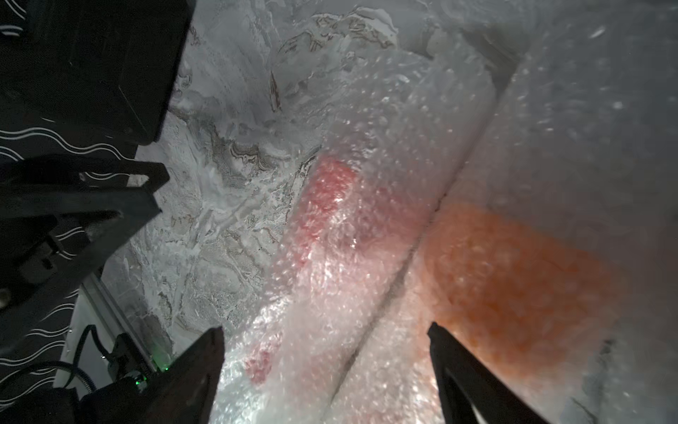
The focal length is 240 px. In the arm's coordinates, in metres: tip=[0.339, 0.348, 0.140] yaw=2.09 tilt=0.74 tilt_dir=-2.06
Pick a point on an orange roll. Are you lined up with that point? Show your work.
Orange roll: pixel (514, 257)
Going straight down, the gripper lands at: (377, 306)
Gap right in the image ≈ 0.070 m
Gap up in the image ≈ 0.032 m
Image right, in the arm's axes = (cos(yaw), sin(yaw)) = (cos(2.09), sin(2.09)) = (-0.496, 0.868)
Image up, in the arm's axes = (-sin(yaw), cos(yaw)) = (-0.868, -0.496)
Move = gap right × image right + gap up × image up = 0.070 × (-0.496, 0.868) + 0.032 × (-0.868, -0.496) = (-0.062, 0.045) m
New position = tip + move = (0.339, 0.348) + (-0.062, 0.045) = (0.277, 0.393) m
Distance to move = √((-0.062)² + 0.045²) = 0.077 m
Lined up (within 0.02 m)? 0.077 ≥ 0.02, so no
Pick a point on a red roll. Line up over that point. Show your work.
Red roll: pixel (330, 227)
Going straight down, the gripper lands at: (377, 306)
Gap right in the image ≈ -0.022 m
Gap up in the image ≈ 0.048 m
Image right, in the arm's axes = (cos(yaw), sin(yaw)) = (cos(2.09), sin(2.09)) = (-0.496, 0.868)
Image up, in the arm's axes = (-sin(yaw), cos(yaw)) = (-0.868, -0.496)
Move = gap right × image right + gap up × image up = -0.022 × (-0.496, 0.868) + 0.048 × (-0.868, -0.496) = (-0.031, -0.043) m
New position = tip + move = (0.339, 0.348) + (-0.031, -0.043) = (0.308, 0.305) m
Distance to move = √((-0.031)² + (-0.043)²) = 0.053 m
Already lined up (within 0.02 m)? 0.053 ≥ 0.02, so no
